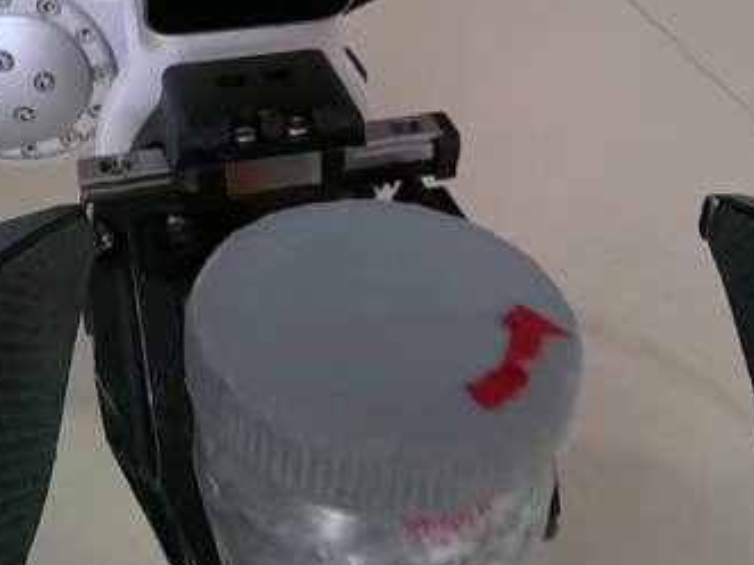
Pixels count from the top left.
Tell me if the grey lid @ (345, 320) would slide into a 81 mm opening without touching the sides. yes
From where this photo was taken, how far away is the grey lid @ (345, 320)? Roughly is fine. 9 cm or so.
